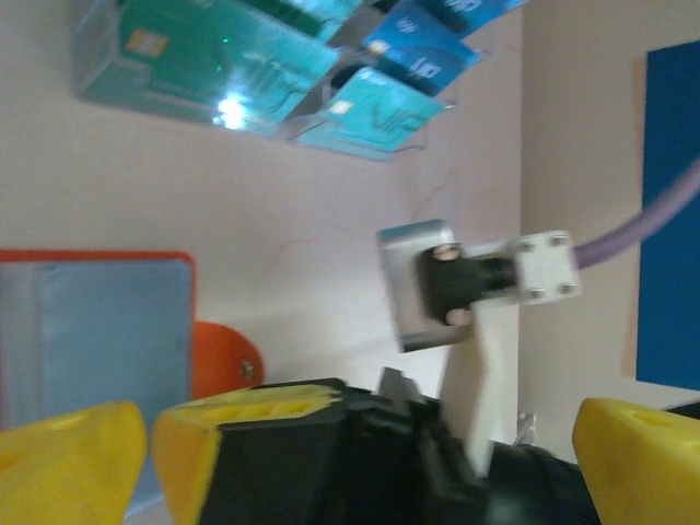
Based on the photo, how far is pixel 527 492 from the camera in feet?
0.432

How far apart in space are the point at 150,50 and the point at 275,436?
0.131m

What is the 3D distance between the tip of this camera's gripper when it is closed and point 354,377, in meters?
0.193

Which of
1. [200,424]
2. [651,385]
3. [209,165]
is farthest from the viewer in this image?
[651,385]

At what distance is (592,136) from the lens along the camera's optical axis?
568 millimetres

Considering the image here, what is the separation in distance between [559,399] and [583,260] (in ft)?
1.903

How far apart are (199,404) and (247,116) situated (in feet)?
0.407

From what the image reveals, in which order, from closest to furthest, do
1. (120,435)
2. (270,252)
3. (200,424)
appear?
(120,435)
(200,424)
(270,252)

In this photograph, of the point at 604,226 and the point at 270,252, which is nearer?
the point at 270,252

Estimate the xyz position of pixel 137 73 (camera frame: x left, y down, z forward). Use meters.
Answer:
(0.073, -0.064, 0.146)

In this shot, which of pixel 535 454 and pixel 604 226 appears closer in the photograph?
pixel 535 454

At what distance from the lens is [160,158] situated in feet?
0.570

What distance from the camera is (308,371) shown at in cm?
24.7

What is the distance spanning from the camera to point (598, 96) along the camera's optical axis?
560 millimetres

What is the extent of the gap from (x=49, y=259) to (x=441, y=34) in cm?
20.0

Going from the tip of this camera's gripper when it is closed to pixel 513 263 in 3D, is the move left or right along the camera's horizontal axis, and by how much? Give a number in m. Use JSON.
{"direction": "right", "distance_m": 0.045}

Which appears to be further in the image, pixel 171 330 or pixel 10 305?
pixel 171 330

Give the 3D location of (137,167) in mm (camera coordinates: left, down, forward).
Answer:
(83, -37, 167)

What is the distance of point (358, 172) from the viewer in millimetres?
277

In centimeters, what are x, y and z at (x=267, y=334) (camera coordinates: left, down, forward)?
(4.3, 3.7, 22.2)

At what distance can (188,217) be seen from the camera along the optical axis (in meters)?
0.185

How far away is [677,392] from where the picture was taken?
53.4cm

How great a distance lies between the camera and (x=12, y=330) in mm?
136

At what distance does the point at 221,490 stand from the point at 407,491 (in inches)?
2.17

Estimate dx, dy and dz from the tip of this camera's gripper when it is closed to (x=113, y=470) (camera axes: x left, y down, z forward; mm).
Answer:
(48, 6, -10)

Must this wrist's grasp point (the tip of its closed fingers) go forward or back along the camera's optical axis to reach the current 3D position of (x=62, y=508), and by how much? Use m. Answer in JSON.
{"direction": "back", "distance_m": 0.024}
